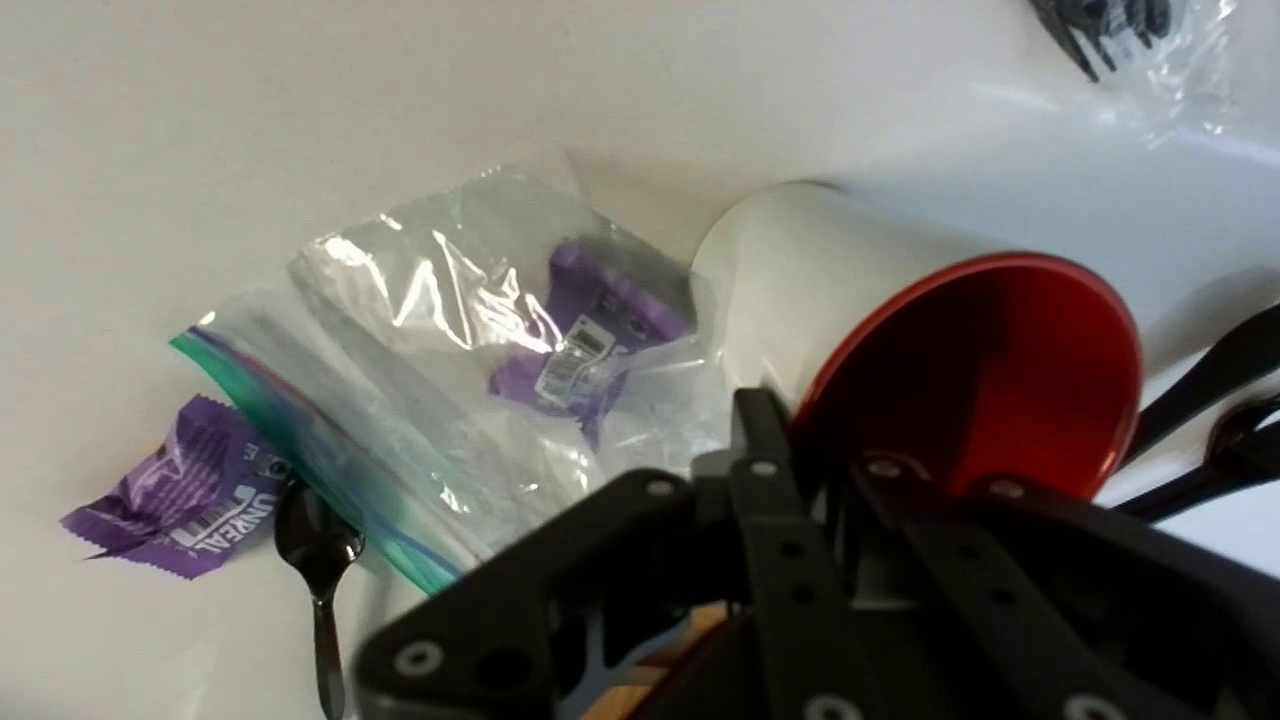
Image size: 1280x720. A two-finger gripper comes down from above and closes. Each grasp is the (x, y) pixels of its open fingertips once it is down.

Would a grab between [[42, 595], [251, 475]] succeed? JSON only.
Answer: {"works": false, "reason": "finger_hits_object"}

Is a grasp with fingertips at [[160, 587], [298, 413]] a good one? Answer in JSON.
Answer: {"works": false, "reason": "slips"}

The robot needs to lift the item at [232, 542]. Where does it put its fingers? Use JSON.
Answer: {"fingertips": [[146, 572], [227, 379]]}

